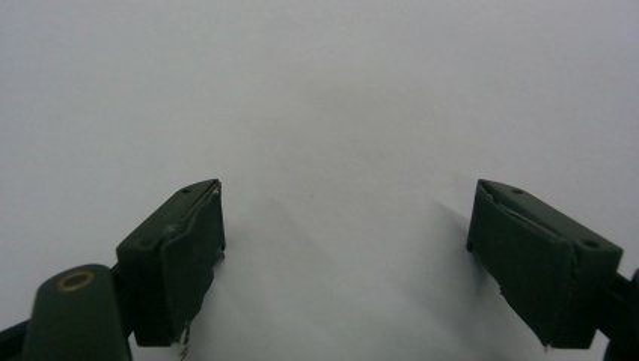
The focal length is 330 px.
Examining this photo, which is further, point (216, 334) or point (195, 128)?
point (195, 128)

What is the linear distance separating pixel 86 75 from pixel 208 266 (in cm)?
11.8

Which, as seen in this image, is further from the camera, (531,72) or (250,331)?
(531,72)

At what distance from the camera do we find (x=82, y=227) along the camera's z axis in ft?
0.36

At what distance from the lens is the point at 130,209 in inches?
4.44

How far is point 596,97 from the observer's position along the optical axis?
0.14 m

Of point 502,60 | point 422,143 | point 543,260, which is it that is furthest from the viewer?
point 502,60

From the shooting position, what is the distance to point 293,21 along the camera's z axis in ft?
0.52

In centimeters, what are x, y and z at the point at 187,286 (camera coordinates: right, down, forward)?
(-2.8, 2.3, 6.9)

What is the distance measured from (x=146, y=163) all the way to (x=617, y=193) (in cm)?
17.2

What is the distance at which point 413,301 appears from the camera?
0.10m

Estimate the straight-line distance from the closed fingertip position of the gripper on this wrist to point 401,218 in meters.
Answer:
0.02

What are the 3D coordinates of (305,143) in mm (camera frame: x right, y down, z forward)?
(-5, -14, 125)

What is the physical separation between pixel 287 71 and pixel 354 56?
31 millimetres

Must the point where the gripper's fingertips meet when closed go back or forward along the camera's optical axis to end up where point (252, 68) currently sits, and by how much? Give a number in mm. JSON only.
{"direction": "forward", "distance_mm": 31}

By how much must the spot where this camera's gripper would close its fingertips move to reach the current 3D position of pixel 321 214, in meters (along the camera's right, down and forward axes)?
(-0.008, 0.005, 0.000)

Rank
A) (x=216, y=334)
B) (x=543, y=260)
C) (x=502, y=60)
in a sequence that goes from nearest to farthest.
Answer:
(x=543, y=260)
(x=216, y=334)
(x=502, y=60)

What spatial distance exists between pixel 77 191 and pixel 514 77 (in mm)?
179

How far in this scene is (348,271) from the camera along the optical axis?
0.10 metres

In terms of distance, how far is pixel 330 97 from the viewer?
136 mm

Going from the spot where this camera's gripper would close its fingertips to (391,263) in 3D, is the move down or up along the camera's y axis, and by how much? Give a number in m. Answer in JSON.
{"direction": "down", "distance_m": 0.020}

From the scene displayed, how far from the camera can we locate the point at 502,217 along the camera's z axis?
0.08 meters

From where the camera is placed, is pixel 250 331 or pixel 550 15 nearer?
pixel 250 331

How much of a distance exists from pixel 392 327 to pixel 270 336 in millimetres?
36

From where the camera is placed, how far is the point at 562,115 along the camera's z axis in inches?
5.18

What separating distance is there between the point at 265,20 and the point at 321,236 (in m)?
0.11

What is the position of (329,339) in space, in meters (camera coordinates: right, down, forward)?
(0.003, 0.047, 0.096)
